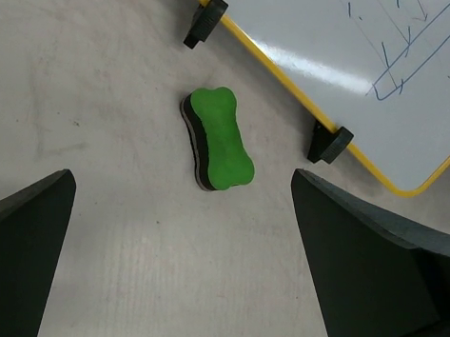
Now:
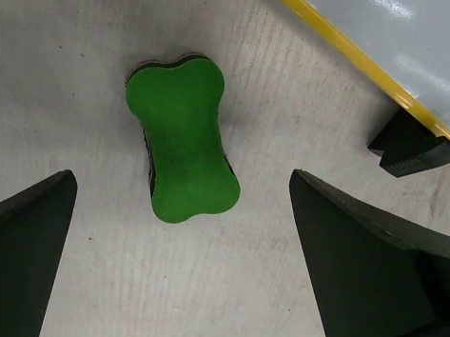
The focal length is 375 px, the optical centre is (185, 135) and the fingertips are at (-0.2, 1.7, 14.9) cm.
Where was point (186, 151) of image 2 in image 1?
[223, 137]
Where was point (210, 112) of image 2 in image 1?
[232, 115]
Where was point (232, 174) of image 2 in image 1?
[248, 157]
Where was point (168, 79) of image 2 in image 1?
[211, 94]
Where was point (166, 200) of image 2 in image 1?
[216, 170]
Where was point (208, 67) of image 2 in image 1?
[228, 91]
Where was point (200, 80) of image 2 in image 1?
[225, 96]
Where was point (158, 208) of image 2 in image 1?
[212, 176]
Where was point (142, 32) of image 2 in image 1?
[186, 81]
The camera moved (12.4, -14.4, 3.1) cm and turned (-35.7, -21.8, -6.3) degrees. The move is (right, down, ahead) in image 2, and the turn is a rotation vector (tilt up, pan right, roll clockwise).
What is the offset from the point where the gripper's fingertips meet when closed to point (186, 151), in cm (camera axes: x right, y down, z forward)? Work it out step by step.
Match in image 1: (223, 137)
Lens distortion: small
Corrected for the turn = (223, 137) rotated by (35.7, 21.8, 6.3) degrees = (433, -138)
Parallax in y = -138 - 151 = -289 px
Pixels from centre = -138 - 135 = -273 px
Depth = (focal length * move down - pixels from centre * move ahead) / parallax = (375 * (-14.4) - (-273) * 3.1) / (-289) = (-5400 - (-846.3)) / (-289) = -4553.7 / (-289) = 15.8 cm
Right of the camera = (x - centre x) * depth / focal length = (186 - 185) * 15.8 / 375 = 0.0 cm
Down from the camera = (y - centre y) * depth / focal length = (151 - 135) * 15.8 / 375 = 0.7 cm
Offset = (right, down, depth) - fingertips = (0.0, 0.7, 15.8) - (-0.2, 1.7, 14.9) = (0.2, -1.0, 0.9) cm
Between the fingers? maybe
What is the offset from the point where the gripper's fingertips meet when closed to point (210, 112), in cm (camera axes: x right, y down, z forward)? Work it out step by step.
Match in image 1: (232, 115)
Lens distortion: small
Corrected for the turn = (232, 115) rotated by (35.7, 21.8, 6.3) degrees = (460, -179)
Parallax in y = -179 - 112 = -291 px
Pixels from centre = -179 - 135 = -314 px
Depth = (focal length * move down - pixels from centre * move ahead) / parallax = (375 * (-14.4) - (-314) * 3.1) / (-291) = (-5400 - (-973.4)) / (-291) = -4426.6 / (-291) = 15.2 cm
Right of the camera = (x - centre x) * depth / focal length = (210 - 185) * 15.2 / 375 = 1.0 cm
Down from the camera = (y - centre y) * depth / focal length = (112 - 135) * 15.2 / 375 = -0.9 cm
Offset = (right, down, depth) - fingertips = (1.0, -0.9, 15.2) - (-0.2, 1.7, 14.9) = (1.2, -2.6, 0.3) cm
Between the fingers? no
